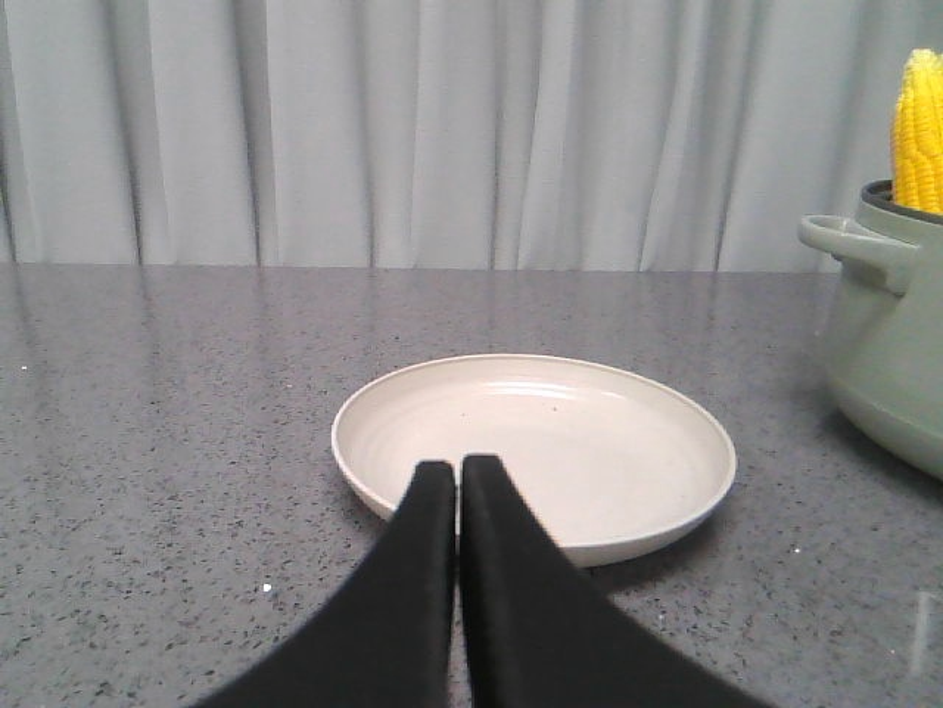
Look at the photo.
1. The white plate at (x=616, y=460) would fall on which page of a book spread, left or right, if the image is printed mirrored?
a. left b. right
a
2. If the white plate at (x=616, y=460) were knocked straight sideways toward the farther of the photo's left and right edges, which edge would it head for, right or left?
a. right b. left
b
